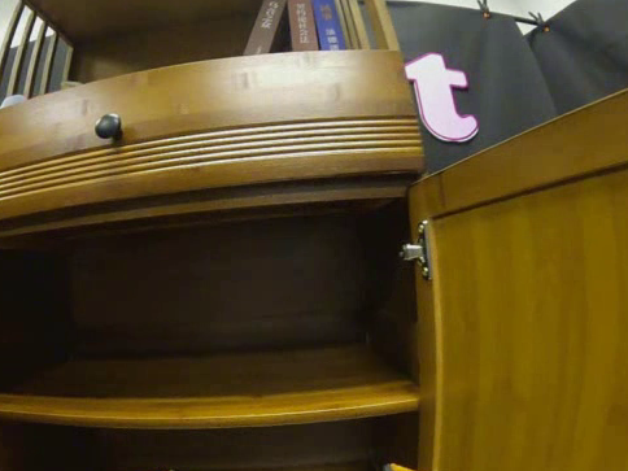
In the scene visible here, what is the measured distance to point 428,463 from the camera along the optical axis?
0.341 m

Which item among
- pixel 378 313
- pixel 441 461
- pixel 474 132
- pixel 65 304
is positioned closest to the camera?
pixel 441 461

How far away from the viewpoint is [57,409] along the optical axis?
362 mm

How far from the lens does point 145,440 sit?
0.728 meters

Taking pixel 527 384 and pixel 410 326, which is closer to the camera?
pixel 527 384

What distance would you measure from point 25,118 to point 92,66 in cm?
55.9

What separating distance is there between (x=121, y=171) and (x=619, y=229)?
1.207ft

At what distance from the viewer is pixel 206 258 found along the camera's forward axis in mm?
767

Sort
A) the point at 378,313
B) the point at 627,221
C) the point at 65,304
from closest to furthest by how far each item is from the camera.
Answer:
the point at 627,221 < the point at 378,313 < the point at 65,304

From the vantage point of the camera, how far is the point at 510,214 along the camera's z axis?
0.238 meters

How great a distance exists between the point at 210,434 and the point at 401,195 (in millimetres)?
684

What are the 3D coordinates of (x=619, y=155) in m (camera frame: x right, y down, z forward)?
(0.133, -0.044, 0.142)

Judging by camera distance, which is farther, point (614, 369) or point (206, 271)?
point (206, 271)

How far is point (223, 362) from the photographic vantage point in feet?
1.979

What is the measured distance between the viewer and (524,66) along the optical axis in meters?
1.125

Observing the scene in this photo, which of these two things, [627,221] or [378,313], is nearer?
[627,221]

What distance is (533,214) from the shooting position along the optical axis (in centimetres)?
21.5

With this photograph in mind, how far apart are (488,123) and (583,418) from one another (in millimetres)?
1069

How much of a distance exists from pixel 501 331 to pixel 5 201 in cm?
45.0

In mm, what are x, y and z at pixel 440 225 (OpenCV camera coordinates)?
(105, -11, 336)

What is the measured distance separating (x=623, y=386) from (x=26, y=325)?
0.734 meters

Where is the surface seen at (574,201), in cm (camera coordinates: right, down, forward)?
(13.1, -2.3, 18.0)

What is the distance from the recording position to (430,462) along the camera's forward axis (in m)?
0.338
